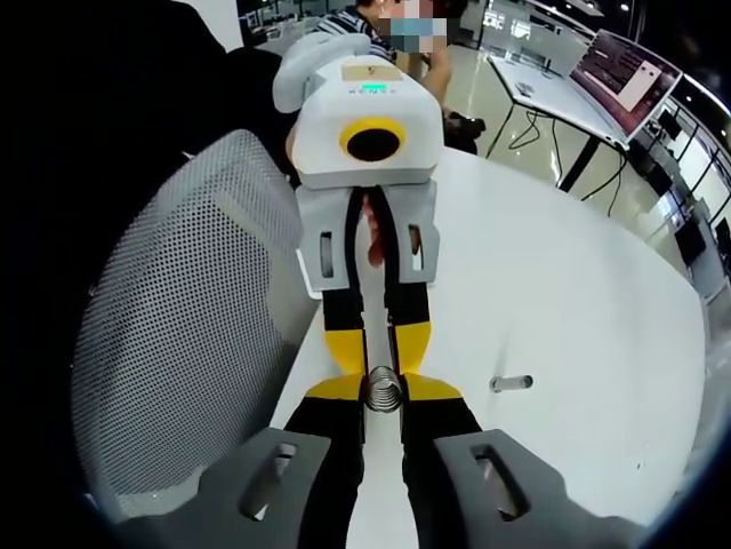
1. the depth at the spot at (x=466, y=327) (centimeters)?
23.2 cm
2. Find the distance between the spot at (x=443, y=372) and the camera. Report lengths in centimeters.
21.2 cm
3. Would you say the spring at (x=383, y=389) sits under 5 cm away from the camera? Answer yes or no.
no
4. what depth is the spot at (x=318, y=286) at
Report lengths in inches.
5.1 in
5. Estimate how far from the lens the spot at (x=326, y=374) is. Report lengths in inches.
8.4 in
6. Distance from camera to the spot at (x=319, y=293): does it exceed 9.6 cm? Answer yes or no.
yes
